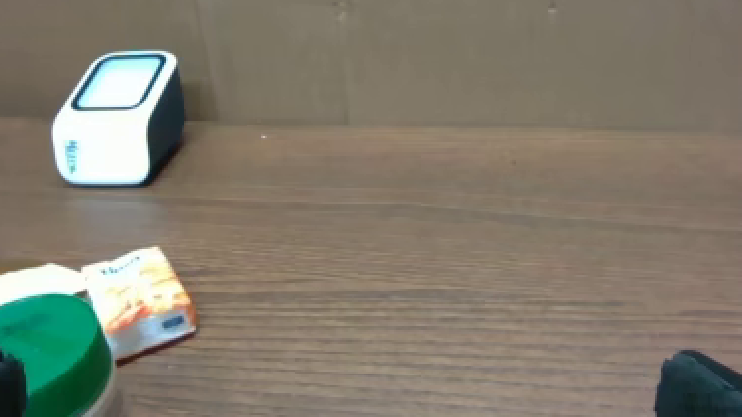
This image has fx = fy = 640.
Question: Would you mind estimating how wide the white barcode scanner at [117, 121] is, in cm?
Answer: 11.1 centimeters

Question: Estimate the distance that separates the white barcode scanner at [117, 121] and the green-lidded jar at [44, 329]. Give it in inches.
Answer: 11.9 inches

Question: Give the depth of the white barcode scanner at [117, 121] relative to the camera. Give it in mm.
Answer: 549 millimeters

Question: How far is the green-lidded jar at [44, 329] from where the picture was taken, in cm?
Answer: 27.1 centimeters

